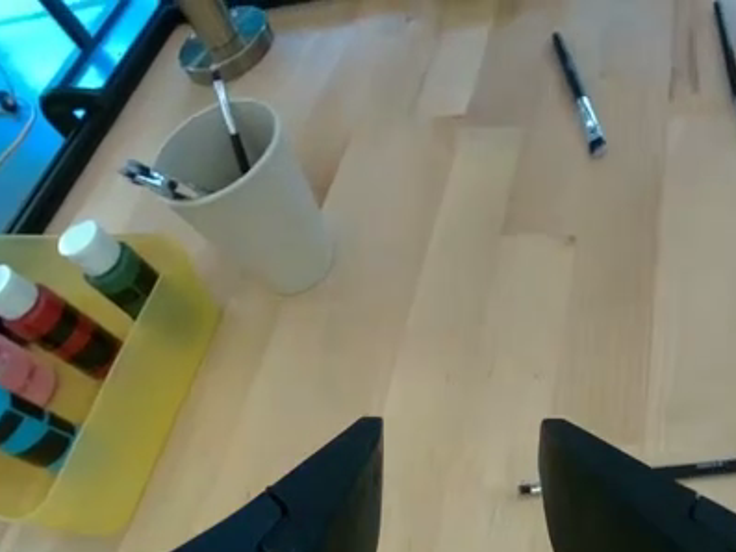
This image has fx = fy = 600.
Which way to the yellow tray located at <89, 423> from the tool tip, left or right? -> For the yellow tray located at <89, 423>, it's left.
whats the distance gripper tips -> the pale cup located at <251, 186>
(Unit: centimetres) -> 25.1cm.
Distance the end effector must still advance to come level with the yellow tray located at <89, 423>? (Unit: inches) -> The yellow tray located at <89, 423> is 7.4in ahead.
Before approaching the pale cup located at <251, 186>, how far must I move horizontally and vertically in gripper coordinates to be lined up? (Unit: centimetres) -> The in-plane displacement from the gripper axis to the pale cup located at <251, 186> amounts to 9.3cm to the left and 2.3cm up.
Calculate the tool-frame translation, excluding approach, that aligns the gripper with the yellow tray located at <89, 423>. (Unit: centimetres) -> Move the gripper 17.9cm to the left and 9.6cm down.
